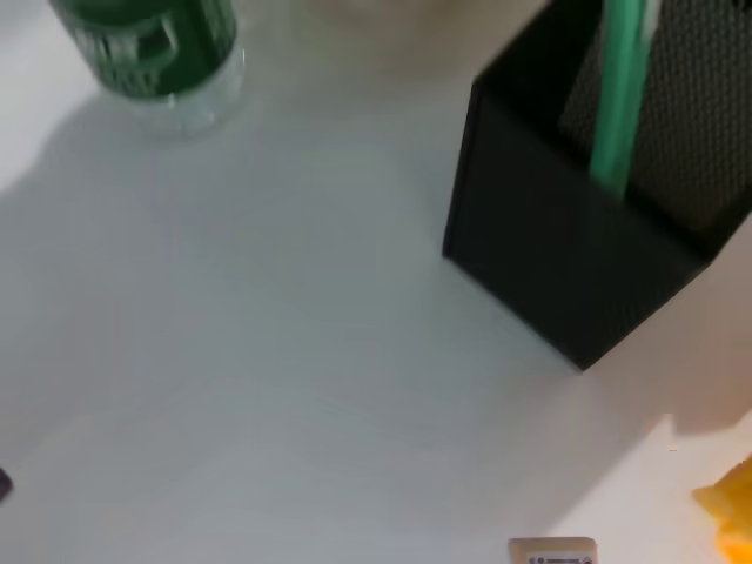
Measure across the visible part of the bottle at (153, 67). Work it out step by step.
Actual size ≈ 6.1 cm
Endpoints: (89, 67), (244, 67)
Size in the image = 244 - 89 = 155 px
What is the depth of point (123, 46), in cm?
23.7
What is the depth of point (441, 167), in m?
0.293
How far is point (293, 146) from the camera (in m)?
0.296
